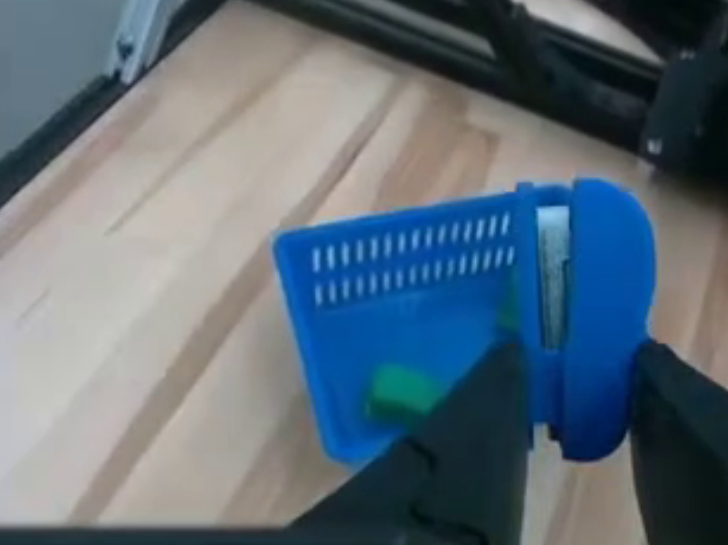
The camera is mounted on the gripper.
Camera-wise, the point at x=553, y=456 or the point at x=420, y=136, which is closer? Answer: The point at x=553, y=456
Camera-wise, the point at x=551, y=494 or the point at x=179, y=81, which is closer? Answer: The point at x=551, y=494
Camera-wise, the point at x=183, y=268 or the point at x=631, y=235, which is closer? Answer: The point at x=631, y=235
